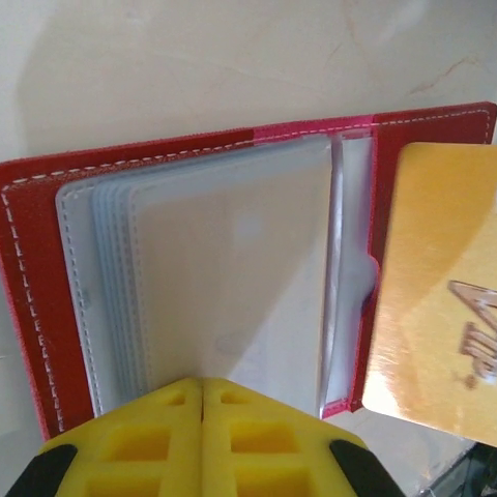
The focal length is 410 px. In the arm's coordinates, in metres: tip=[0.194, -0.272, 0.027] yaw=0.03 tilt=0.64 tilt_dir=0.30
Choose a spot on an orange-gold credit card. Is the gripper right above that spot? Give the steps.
Orange-gold credit card: at (449, 300)
Where the gripper would land: (174, 374)
Offset right in the image ≈ 0.069 m
Offset up in the image ≈ 0.014 m
Image right, in the arm's axes = (cos(yaw), sin(yaw)) = (cos(0.03), sin(0.03)) = (1.000, 0.030)
Image up, in the arm's axes = (-sin(yaw), cos(yaw)) = (-0.030, 1.000)
Move = offset right × image right + offset up × image up = 0.069 × (1.000, 0.030) + 0.014 × (-0.030, 1.000) = (0.069, 0.016) m
Target = tip + move = (0.194, -0.272) + (0.069, 0.016) = (0.263, -0.256) m
Distance to move = √(0.069² + 0.016²) = 0.071 m
Lined up (within 0.02 m)? 0.071 ≥ 0.02, so no
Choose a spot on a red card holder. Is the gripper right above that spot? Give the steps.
Red card holder: at (30, 280)
Where the gripper would land: (174, 374)
Offset right in the image ≈ -0.032 m
Offset up in the image ≈ 0.034 m
Image right, in the arm's axes = (cos(yaw), sin(yaw)) = (cos(0.03), sin(0.03)) = (1.000, 0.030)
Image up, in the arm's axes = (-sin(yaw), cos(yaw)) = (-0.030, 1.000)
Move = offset right × image right + offset up × image up = -0.032 × (1.000, 0.030) + 0.034 × (-0.030, 1.000) = (-0.033, 0.033) m
Target = tip + move = (0.194, -0.272) + (-0.033, 0.033) = (0.161, -0.239) m
Distance to move = √((-0.033)² + 0.033²) = 0.047 m
Lined up (within 0.02 m)? 0.047 ≥ 0.02, so no
